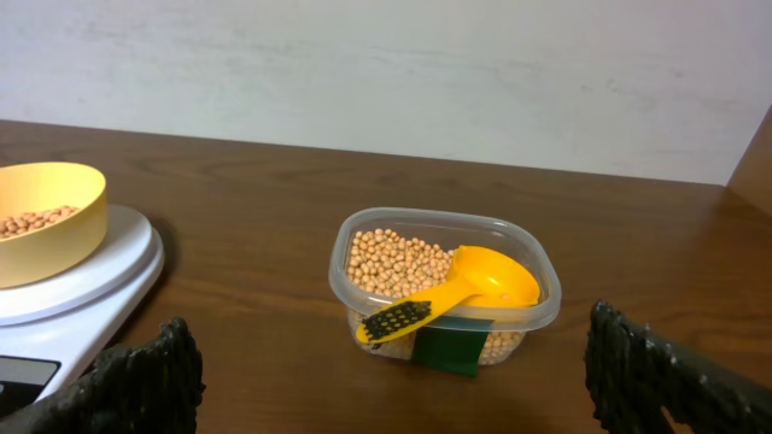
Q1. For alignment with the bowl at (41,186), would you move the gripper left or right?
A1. left

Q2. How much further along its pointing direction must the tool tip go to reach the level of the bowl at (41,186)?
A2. approximately 22.8 cm

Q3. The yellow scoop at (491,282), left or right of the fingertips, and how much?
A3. right 8.1 cm

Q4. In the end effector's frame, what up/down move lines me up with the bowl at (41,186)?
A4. down 4.1 cm

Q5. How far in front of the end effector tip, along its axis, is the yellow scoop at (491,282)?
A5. approximately 17.7 cm

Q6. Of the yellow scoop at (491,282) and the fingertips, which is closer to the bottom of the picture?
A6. the fingertips

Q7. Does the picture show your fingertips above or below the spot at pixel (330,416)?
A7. above

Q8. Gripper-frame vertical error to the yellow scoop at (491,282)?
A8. down 9.8 cm

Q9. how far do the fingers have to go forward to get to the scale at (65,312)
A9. approximately 14.5 cm

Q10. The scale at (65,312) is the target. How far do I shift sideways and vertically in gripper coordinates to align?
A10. left 22.3 cm / down 10.4 cm

